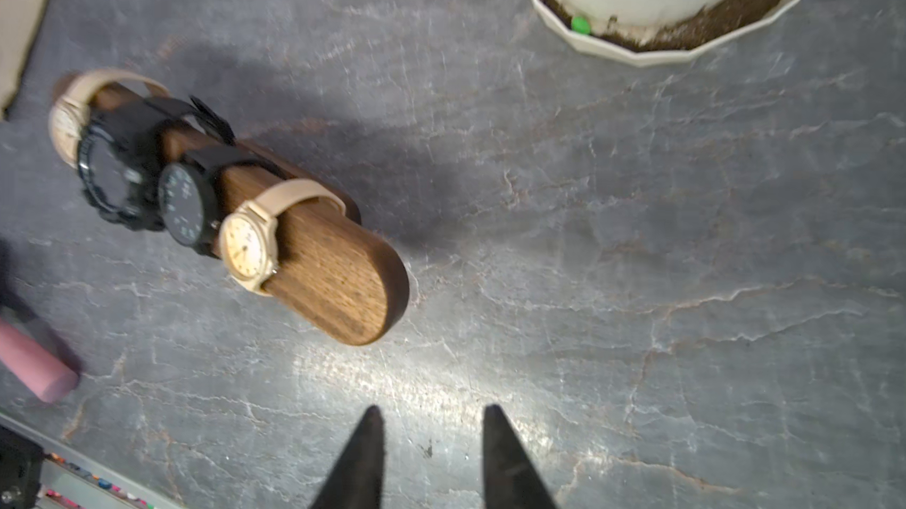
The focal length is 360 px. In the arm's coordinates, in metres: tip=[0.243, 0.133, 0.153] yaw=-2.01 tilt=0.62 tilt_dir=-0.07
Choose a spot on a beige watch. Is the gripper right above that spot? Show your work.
Beige watch: pixel (247, 246)
Where the gripper would land: (485, 335)
Gap right in the picture ~ -0.097 m
Gap up in the picture ~ 0.048 m
Picture right, in the arm's axes = (cos(yaw), sin(yaw)) = (cos(-2.01), sin(-2.01)) = (-0.425, -0.905)
Picture up, in the arm's axes = (-sin(yaw), cos(yaw)) = (0.905, -0.425)
Move = gap right * picture right + gap up * picture up = -0.097 * (-0.425, -0.905) + 0.048 * (0.905, -0.425) = (0.085, 0.067) m
Target = tip + move = (0.243, 0.133) + (0.085, 0.067) = (0.328, 0.200) m
Length of the move = sqrt(0.085**2 + 0.067**2) = 0.108 m
Lined up (within 0.02 m)? 0.108 >= 0.02, so no
